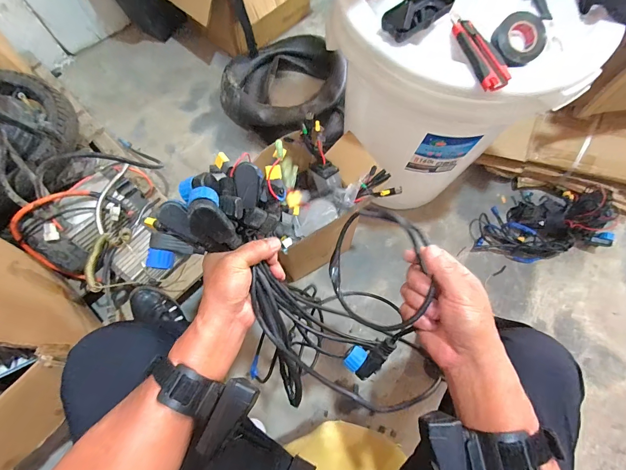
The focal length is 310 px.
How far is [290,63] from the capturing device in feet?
3.64

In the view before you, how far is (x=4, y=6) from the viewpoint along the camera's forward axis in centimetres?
92.8

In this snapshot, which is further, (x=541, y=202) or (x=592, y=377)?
(x=541, y=202)

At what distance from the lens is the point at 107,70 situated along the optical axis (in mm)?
1104

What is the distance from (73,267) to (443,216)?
974 millimetres

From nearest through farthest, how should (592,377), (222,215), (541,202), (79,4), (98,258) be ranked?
(222,215) < (98,258) < (592,377) < (541,202) < (79,4)

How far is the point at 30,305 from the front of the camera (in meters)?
0.51

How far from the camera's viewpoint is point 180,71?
116.1 cm

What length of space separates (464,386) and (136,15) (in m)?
1.51

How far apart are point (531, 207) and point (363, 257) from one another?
494 mm

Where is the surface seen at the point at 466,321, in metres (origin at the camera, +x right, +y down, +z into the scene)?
(0.141, 0.079, 0.286)

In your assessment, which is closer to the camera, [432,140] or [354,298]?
[432,140]

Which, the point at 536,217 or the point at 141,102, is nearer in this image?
the point at 536,217

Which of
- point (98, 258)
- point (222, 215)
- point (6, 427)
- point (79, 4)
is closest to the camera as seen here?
point (222, 215)

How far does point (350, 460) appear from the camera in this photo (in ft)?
1.69

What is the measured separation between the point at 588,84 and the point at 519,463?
0.54 m

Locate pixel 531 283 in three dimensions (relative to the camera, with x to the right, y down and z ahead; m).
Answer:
(0.608, 0.134, 0.867)

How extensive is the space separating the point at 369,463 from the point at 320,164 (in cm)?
55.8

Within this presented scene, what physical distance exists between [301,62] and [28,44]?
89.9 cm

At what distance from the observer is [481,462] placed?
26.7 cm

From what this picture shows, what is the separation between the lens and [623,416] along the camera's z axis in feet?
2.50

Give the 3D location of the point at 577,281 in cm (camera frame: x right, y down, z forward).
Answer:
(74.2, 12.9, 87.2)

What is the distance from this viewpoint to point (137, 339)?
409 millimetres
